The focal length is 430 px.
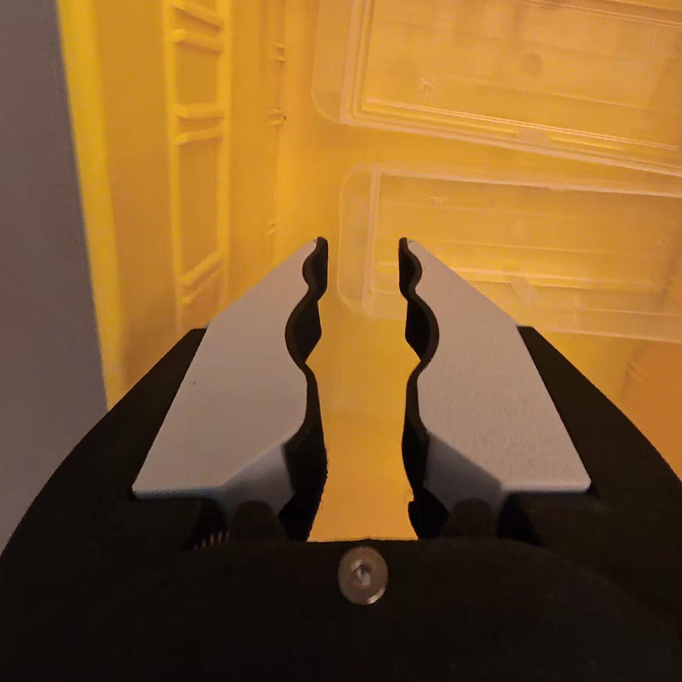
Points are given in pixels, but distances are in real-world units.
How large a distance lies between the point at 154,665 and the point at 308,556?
1.8 centimetres

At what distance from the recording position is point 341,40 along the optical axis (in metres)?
0.145

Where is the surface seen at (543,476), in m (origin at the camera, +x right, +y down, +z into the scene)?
(0.031, 0.020, 0.067)

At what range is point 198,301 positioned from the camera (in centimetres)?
13.7

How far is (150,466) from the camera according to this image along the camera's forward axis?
7.2 cm

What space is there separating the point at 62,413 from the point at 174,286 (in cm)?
18.7

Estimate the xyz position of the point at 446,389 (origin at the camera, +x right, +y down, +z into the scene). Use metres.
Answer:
(0.020, 0.008, 0.081)

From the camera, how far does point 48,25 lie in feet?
0.511

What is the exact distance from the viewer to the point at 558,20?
13.3 cm

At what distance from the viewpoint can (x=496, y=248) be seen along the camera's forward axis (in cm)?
18.1

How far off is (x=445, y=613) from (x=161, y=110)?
0.357ft

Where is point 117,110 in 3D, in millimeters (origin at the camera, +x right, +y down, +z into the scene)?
(-45, -47, 84)

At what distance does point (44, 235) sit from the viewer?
204mm

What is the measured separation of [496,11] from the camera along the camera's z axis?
5.27 inches

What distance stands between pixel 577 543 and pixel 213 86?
0.427ft

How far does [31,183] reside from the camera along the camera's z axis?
7.52 inches
